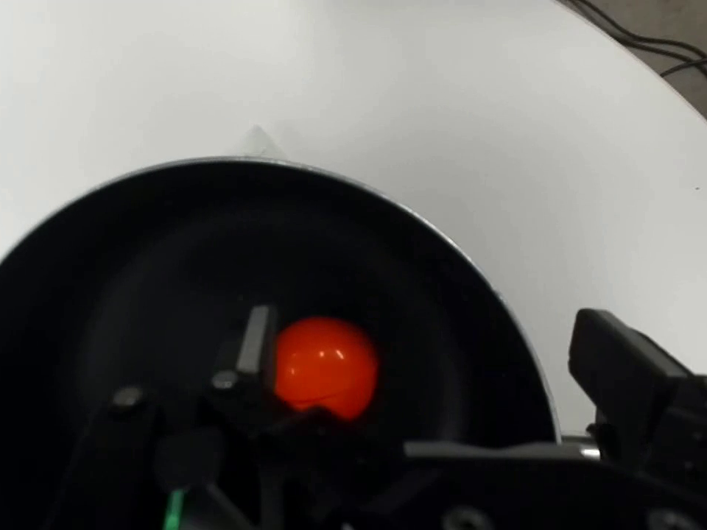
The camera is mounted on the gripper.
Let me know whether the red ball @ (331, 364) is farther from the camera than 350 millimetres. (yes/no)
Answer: No
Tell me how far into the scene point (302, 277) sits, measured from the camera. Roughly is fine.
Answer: Depth: 296 millimetres.
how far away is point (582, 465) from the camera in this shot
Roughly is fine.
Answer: 98 millimetres, roughly.
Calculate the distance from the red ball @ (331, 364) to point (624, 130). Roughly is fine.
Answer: Around 205 millimetres.
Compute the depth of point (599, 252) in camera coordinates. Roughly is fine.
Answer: It's 311 millimetres away.
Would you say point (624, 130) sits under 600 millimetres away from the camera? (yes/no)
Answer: Yes
